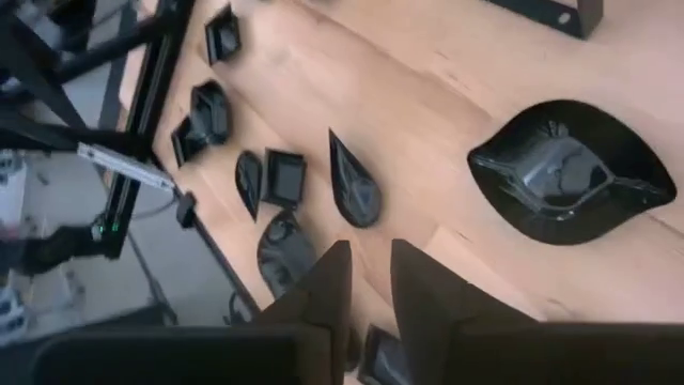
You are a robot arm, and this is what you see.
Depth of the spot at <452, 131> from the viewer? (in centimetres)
Approx. 28.0 cm
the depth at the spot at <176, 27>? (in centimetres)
Approx. 52.5 cm
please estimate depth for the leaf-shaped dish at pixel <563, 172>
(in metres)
Approx. 0.215 m
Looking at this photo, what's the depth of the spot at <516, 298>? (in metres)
Approx. 0.254 m
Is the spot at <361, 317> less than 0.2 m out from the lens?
Nope
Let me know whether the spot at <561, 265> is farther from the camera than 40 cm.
Nope
